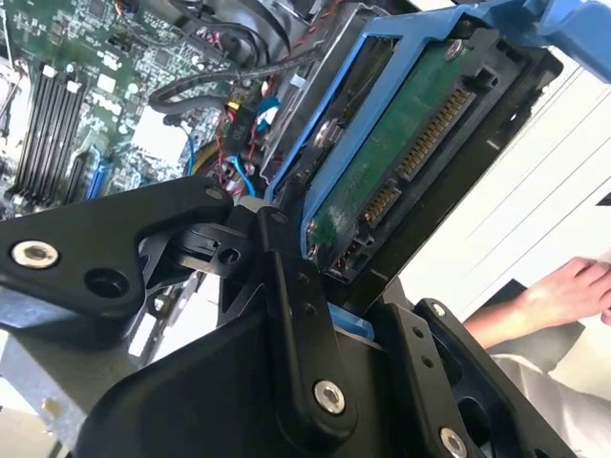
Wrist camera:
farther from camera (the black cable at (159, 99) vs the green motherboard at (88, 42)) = The green motherboard
